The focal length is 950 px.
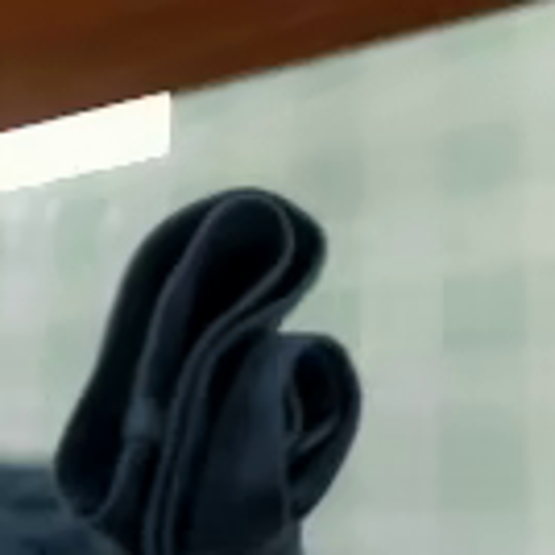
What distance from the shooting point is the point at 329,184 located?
0.51 meters

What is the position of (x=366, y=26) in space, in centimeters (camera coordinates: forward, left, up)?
(54.2, -4.7, 13.5)

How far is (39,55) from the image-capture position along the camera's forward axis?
59.2 centimetres

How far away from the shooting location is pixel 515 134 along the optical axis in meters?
0.48

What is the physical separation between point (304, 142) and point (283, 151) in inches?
0.47

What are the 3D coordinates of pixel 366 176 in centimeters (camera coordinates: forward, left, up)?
(50.1, -4.5, 5.1)

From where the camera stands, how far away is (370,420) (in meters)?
0.45

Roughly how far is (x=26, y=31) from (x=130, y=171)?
0.11m

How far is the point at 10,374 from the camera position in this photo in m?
0.55

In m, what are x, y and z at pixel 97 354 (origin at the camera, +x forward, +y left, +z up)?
(0.531, 0.102, -0.043)

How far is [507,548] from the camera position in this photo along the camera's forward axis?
408 millimetres

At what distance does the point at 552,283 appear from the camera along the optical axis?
0.44 meters

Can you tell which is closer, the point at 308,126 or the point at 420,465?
the point at 420,465

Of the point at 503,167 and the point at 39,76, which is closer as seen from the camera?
the point at 503,167

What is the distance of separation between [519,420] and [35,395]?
0.884 ft

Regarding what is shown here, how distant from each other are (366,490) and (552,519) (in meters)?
0.08

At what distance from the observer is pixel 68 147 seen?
23.29 inches

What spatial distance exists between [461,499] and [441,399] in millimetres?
47

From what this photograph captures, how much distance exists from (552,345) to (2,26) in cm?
36.6

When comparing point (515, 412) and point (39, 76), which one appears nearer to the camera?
point (515, 412)

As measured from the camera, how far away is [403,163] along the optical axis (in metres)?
0.49
